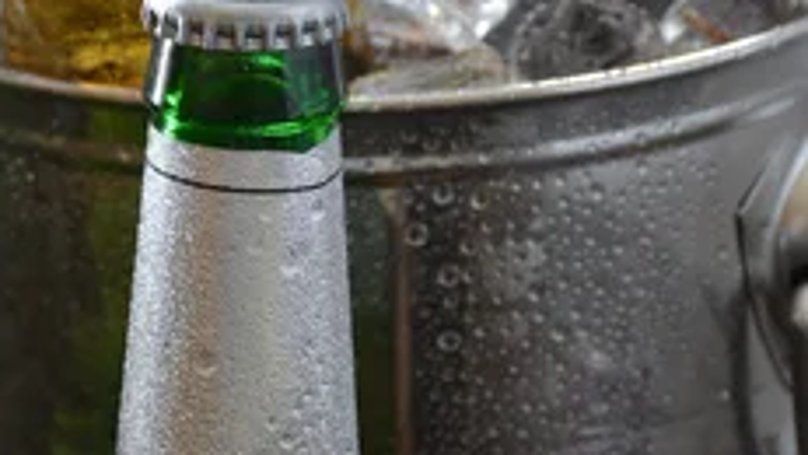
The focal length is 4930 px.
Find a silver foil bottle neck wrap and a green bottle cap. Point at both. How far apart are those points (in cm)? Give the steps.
Silver foil bottle neck wrap: at (239, 351), depth ~ 69.8 cm
Green bottle cap: at (246, 5), depth ~ 68.7 cm
Offset in the image plane ~ 4.9 cm
Depth offset = 69.8 - 68.7 = 1.1 cm
Distance = sqrt(offset in the image plane**2 + depth offset**2) = sqrt(4.9**2 + 1.1**2) = 5.0 cm
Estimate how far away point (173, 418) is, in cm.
70.3
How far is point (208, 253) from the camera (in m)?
0.698
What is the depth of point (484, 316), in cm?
79.3
